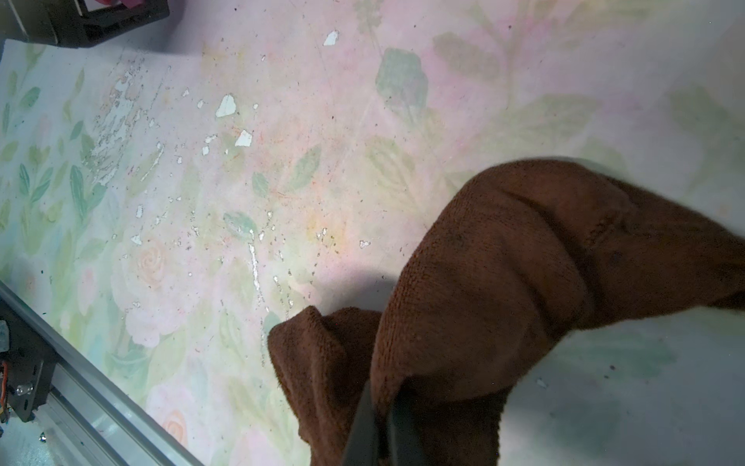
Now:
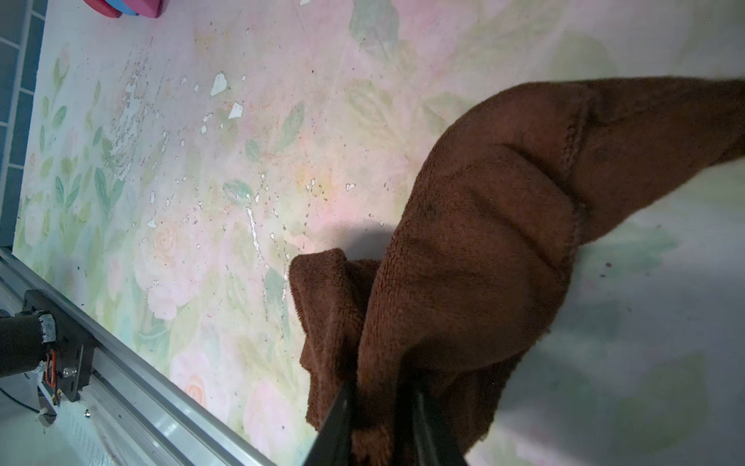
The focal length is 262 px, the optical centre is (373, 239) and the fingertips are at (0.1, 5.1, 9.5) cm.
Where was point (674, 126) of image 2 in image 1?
[686, 259]
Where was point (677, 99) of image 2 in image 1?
[698, 238]
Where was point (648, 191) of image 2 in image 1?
[644, 308]
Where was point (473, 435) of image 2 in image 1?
out of view
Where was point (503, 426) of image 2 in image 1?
out of view
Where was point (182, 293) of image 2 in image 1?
[168, 321]
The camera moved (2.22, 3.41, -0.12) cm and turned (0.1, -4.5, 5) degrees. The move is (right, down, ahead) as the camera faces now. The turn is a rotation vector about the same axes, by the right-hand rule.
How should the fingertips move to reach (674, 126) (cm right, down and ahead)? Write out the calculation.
In image 1: (686, 259)
Lens distortion: small, but non-square pixels can throw off triangulation
Estimated depth ≈ 9.2 cm
Right of the camera ≈ 10.6 cm
Down from the camera ≈ -3.7 cm
Offset = (right, down, depth) − fingertips = (10.6, -3.7, 9.2) − (0.1, 5.1, 9.5) = (10.5, -8.8, -0.3) cm
If I closed now, would that point be between the fingertips? no
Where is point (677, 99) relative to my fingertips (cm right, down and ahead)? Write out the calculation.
In image 1: (698, 238)
Lens distortion: small, but non-square pixels can throw off triangulation
Estimated depth ≈ 9.2 cm
Right of the camera ≈ 10.7 cm
Down from the camera ≈ -4.6 cm
Offset = (right, down, depth) − fingertips = (10.7, -4.6, 9.2) − (0.1, 5.1, 9.5) = (10.6, -9.7, -0.3) cm
If I closed now, would that point be between the fingertips? no
